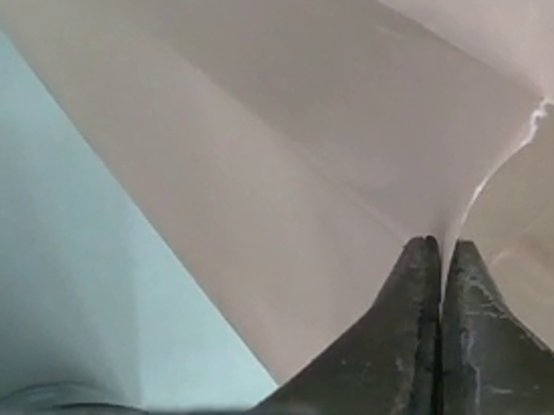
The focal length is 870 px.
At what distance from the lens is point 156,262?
1.113 feet

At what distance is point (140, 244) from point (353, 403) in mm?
263

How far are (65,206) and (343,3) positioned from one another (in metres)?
0.222

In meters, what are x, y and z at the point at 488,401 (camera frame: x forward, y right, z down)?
(0.078, 0.019, 0.018)

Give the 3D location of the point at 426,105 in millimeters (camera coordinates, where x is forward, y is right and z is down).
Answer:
(122, 21, -14)

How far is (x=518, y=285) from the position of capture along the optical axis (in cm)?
19.9

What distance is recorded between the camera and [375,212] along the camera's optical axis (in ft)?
0.448

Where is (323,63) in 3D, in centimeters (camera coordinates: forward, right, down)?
(13.4, 0.7, -2.2)

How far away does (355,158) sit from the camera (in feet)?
0.447

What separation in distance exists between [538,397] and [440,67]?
2.10 inches

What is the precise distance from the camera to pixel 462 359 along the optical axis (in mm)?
91

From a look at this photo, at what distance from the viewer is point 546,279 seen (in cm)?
19.9

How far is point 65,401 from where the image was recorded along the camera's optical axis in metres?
0.324

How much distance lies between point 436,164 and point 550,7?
1.11 inches

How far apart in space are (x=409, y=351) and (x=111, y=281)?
252 mm

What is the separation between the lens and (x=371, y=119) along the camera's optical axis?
0.131 metres

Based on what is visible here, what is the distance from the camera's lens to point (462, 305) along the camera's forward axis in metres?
0.109
